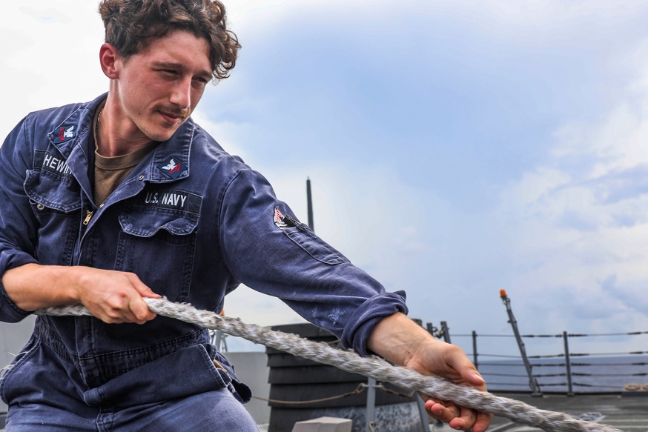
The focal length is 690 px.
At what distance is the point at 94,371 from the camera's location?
5.25ft

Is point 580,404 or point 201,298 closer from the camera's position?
point 201,298

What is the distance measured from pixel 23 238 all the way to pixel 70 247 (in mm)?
147

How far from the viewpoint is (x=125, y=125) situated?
1.69m

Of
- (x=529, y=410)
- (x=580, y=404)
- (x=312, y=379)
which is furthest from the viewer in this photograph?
(x=580, y=404)

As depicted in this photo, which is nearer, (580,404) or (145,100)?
(145,100)

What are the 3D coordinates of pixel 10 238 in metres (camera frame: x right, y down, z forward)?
(-0.78, 0.06, 1.71)

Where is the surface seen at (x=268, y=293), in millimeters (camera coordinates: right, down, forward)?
(-120, 168, 1493)

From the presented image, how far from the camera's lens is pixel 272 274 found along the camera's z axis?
1475mm

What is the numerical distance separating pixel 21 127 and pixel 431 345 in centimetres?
134

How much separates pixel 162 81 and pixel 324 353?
28.9 inches

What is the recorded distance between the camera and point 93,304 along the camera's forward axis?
1.43 m

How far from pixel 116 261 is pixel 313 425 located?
171 cm

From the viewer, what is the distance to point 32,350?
5.79ft

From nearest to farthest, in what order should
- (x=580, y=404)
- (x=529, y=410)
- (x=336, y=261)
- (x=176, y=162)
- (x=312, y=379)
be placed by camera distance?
1. (x=529, y=410)
2. (x=336, y=261)
3. (x=176, y=162)
4. (x=312, y=379)
5. (x=580, y=404)

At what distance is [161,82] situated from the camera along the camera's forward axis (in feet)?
5.10

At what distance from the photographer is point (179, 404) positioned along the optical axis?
158 centimetres

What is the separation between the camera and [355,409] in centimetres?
664

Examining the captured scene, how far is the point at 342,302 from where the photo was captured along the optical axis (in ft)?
4.31

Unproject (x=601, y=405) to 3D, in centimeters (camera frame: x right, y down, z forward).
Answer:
(354, 242, 888)

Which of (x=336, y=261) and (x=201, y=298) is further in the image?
(x=201, y=298)

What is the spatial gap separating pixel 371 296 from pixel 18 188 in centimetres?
103

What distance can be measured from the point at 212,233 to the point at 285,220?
20 cm
